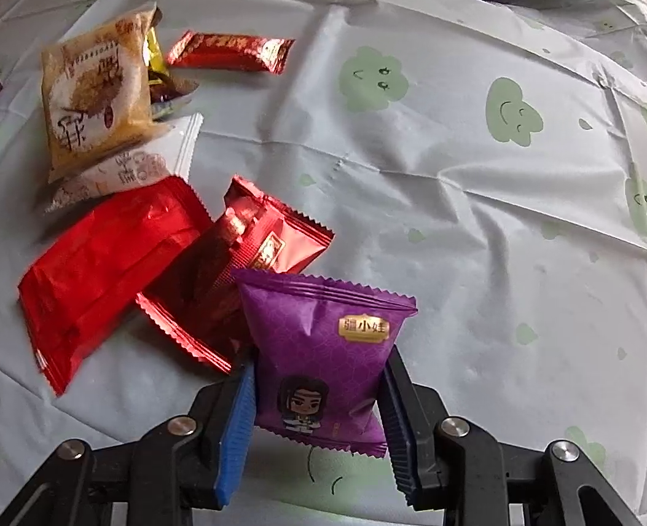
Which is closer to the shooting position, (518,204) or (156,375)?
(156,375)

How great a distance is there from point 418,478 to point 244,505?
96mm

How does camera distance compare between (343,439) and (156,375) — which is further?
(156,375)

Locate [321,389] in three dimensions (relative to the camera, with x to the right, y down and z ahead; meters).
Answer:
(0.000, 0.036, 0.105)

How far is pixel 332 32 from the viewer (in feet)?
0.782

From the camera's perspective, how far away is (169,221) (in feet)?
0.537

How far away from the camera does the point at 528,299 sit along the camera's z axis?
16.8 centimetres

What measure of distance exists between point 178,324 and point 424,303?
0.355ft

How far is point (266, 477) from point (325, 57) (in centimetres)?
24.4

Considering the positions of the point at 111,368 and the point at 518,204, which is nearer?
the point at 111,368

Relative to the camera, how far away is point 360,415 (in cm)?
10.9

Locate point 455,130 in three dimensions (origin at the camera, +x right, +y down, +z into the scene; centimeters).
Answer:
(8.0, -7.9, 20.7)

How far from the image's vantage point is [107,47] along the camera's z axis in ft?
0.482

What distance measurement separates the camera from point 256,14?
244 millimetres

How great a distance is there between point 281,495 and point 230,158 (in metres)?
0.165

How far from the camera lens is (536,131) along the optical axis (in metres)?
0.213

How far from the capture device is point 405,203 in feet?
0.610
